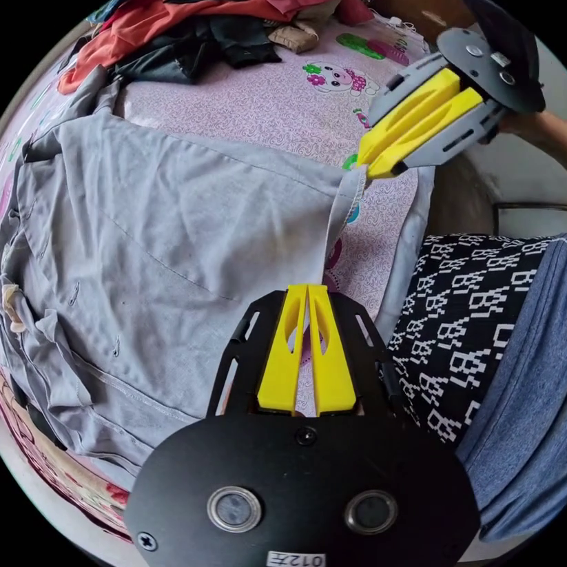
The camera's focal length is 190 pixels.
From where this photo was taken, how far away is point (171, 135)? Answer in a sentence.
In this image, the depth of point (171, 135) is roughly 15.7 centimeters.

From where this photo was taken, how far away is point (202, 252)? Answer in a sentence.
In this image, the depth of point (202, 252) is roughly 18.6 centimeters.

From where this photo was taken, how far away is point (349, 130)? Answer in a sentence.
In this image, the depth of point (349, 130) is roughly 20.6 centimeters.

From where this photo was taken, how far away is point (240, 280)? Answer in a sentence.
In this image, the depth of point (240, 280) is roughly 19.2 centimeters.

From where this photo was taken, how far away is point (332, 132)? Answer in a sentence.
In this image, the depth of point (332, 132) is roughly 20.3 centimeters.

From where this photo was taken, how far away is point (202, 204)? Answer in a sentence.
In this image, the depth of point (202, 204) is roughly 17.7 centimeters.

